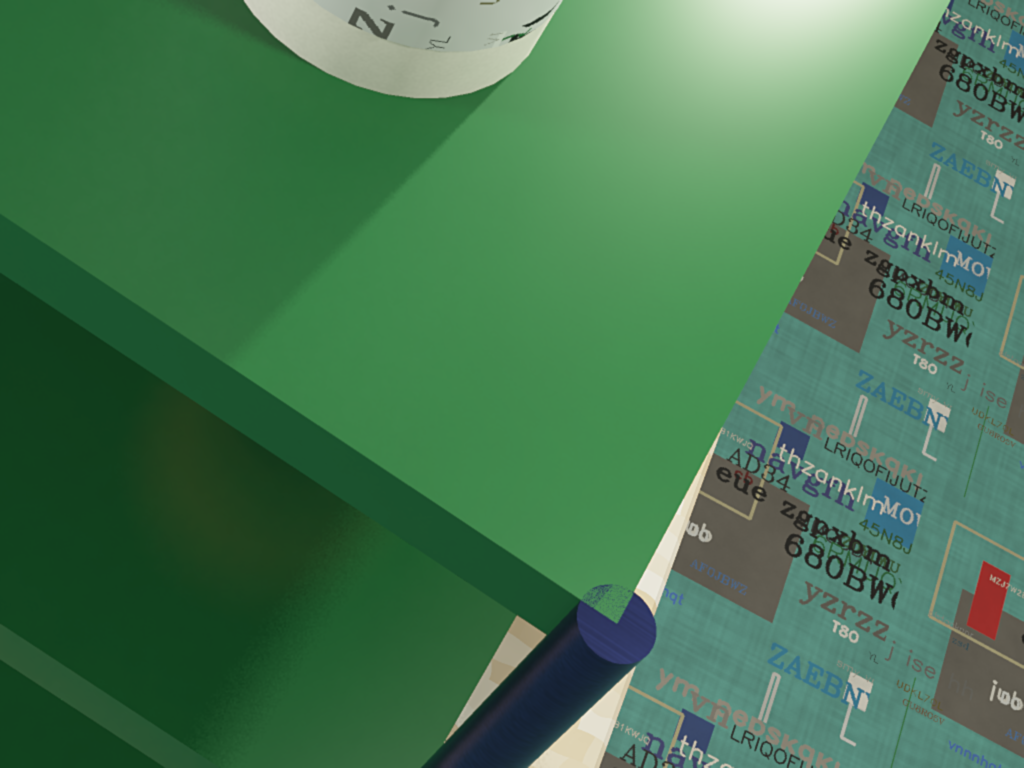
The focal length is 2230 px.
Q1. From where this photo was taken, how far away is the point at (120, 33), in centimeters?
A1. 41.1

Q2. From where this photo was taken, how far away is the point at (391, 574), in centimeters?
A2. 53.5

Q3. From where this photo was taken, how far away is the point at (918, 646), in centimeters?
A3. 187.0

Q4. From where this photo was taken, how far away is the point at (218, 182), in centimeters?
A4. 40.2

